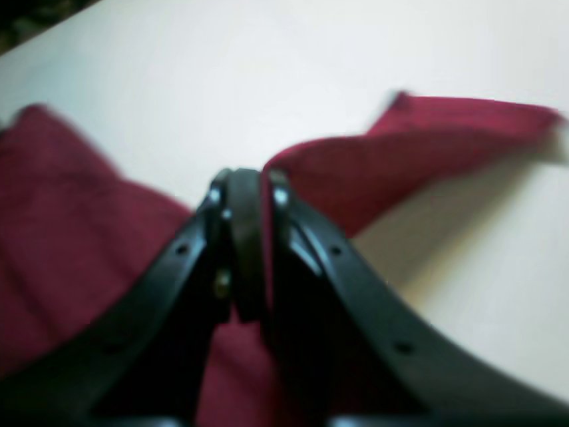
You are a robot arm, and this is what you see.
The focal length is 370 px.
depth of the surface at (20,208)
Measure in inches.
About 11.4 in from the camera.

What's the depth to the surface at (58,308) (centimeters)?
The camera is 22.6 cm from the surface at (58,308).

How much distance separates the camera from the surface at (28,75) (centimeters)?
42.3 cm from the camera.

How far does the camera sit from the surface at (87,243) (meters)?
It's roughly 0.256 m from the lens.

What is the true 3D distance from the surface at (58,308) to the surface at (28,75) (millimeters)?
I'd say 343 mm.

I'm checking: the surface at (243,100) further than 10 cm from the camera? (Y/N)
Y.

